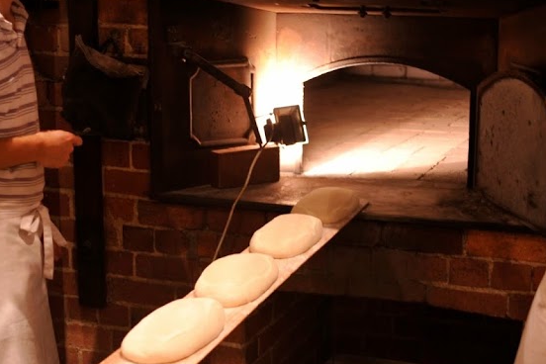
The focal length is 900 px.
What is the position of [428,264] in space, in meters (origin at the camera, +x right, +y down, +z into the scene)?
(0.47, 0.25, 2.69)

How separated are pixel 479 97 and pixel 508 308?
0.71 meters

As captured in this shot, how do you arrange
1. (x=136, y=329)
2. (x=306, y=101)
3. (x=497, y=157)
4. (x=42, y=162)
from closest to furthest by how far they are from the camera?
(x=136, y=329) → (x=42, y=162) → (x=497, y=157) → (x=306, y=101)

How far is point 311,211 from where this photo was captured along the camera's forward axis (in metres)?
2.59

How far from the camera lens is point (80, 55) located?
2.80 meters

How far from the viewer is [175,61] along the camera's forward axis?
2.90 metres

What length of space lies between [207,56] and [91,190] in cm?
58

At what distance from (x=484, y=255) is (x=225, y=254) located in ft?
2.68

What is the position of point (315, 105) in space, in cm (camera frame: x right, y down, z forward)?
(24, -43, 513)

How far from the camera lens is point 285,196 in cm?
292

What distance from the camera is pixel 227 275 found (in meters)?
2.14

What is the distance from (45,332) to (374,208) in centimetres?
104

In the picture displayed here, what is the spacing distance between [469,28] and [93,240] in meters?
1.46

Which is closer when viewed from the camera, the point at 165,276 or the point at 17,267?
the point at 17,267

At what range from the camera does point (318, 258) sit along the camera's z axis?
2.82 m

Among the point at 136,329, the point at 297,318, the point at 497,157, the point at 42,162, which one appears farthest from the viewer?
the point at 297,318

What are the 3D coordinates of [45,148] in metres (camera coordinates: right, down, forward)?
(-0.55, -0.08, 2.21)

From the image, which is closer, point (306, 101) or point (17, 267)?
point (17, 267)

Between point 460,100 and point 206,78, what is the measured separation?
8.72 feet

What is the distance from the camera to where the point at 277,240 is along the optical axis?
2.37 metres

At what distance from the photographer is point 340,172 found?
333 centimetres

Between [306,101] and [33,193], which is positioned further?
[306,101]

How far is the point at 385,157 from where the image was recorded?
361 centimetres
